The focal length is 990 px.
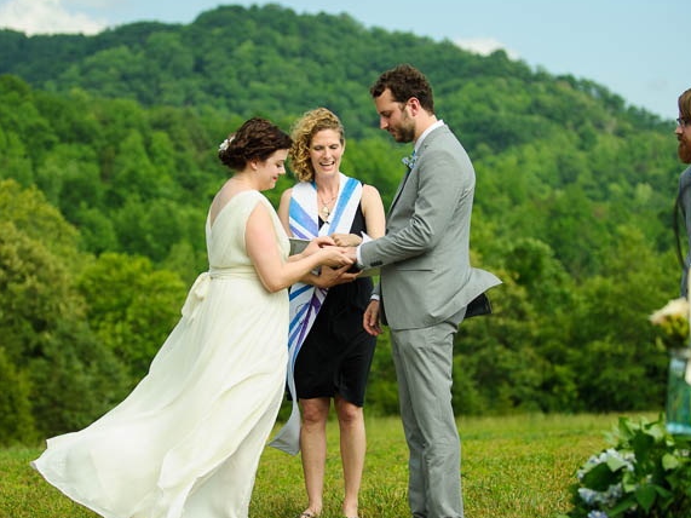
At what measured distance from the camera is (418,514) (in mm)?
6510

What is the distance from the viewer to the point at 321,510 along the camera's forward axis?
7254mm

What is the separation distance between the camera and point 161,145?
77.2 m

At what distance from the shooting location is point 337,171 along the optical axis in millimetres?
7298

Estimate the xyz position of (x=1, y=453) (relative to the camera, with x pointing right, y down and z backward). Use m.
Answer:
(-4.34, 2.45, -12.30)

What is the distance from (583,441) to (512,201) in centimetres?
6822

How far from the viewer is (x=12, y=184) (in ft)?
166

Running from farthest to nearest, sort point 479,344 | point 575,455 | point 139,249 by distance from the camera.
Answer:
1. point 139,249
2. point 479,344
3. point 575,455

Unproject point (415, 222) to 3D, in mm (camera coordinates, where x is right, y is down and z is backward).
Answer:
(439, -231, -6240)

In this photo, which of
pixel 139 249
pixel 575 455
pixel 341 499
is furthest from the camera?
pixel 139 249

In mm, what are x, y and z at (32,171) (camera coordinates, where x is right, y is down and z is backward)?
(-21408, -6000, -66917)

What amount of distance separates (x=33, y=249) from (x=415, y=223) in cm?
3782

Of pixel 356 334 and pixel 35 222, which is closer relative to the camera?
pixel 356 334

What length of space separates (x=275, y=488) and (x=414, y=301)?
10.5 ft

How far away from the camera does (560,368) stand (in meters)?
50.1

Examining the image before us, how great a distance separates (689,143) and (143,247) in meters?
62.2

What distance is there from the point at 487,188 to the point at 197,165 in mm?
22463

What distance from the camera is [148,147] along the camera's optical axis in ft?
257

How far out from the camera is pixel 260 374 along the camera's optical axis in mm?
6535

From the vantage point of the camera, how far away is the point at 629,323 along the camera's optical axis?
51063 millimetres

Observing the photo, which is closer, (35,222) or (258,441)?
(258,441)

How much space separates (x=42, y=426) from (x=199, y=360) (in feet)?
118
